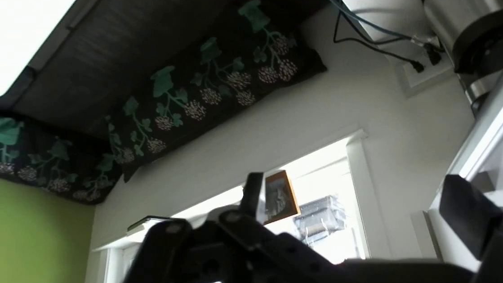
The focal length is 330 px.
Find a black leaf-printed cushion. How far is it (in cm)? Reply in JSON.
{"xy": [252, 58], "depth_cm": 110.1}
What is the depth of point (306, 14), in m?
1.211
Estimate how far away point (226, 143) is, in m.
1.336
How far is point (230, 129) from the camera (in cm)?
134.5
